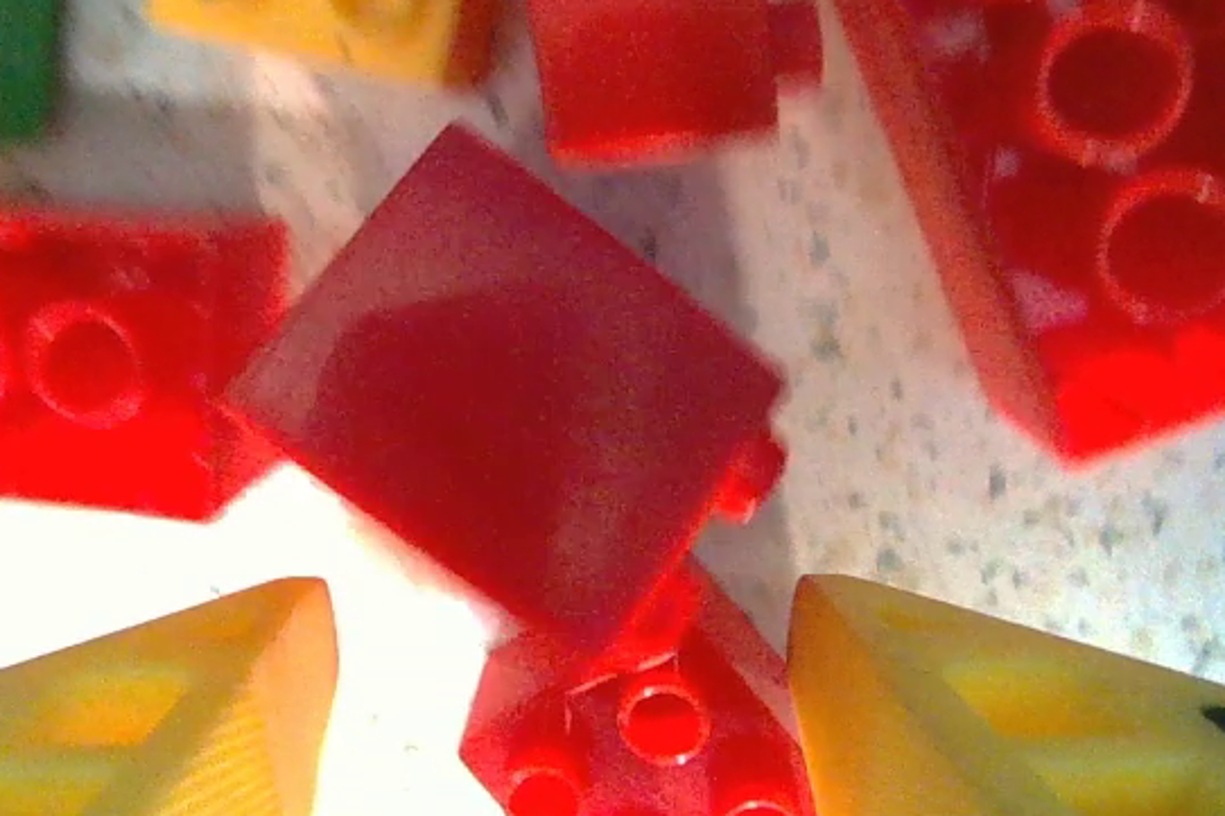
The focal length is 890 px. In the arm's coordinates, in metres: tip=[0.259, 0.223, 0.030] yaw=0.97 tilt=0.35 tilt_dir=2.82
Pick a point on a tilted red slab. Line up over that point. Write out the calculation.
Tilted red slab: at (511, 398)
Spot straight below the gripper: (576, 545)
Error right in the image ≈ -0.002 m
Error up in the image ≈ 0.028 m
Image right, in the arm's axes = (cos(yaw), sin(yaw)) = (cos(0.97), sin(0.97)) = (0.565, 0.825)
Image up, in the arm's axes = (-sin(yaw), cos(yaw)) = (-0.825, 0.565)
Move = error right × image right + error up × image up = -0.002 × (0.565, 0.825) + 0.028 × (-0.825, 0.565) = (-0.024, 0.014) m
Target = tip + move = (0.259, 0.223) + (-0.024, 0.014) = (0.235, 0.237) m
Distance to move = √((-0.024)² + 0.014²) = 0.028 m
Lined up to begin with (within 0.02 m)? 0.028 ≥ 0.02, so no
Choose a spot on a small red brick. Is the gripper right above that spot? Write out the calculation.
Small red brick: at (636, 747)
Spot straight below the gripper: (576, 545)
Error right in the image ≈ 0.008 m
Error up in the image ≈ -0.015 m
Image right, in the arm's axes = (cos(yaw), sin(yaw)) = (cos(0.97), sin(0.97)) = (0.565, 0.825)
Image up, in the arm's axes = (-sin(yaw), cos(yaw)) = (-0.825, 0.565)
Move = error right × image right + error up × image up = 0.008 × (0.565, 0.825) + (-0.015) × (-0.825, 0.565) = (0.017, -0.002) m
Target = tip + move = (0.259, 0.223) + (0.017, -0.002) = (0.276, 0.221) m
Distance to move = √(0.017² + (-0.002)²) = 0.017 m
Lined up (within 0.02 m)? 0.017 < 0.02, so yes
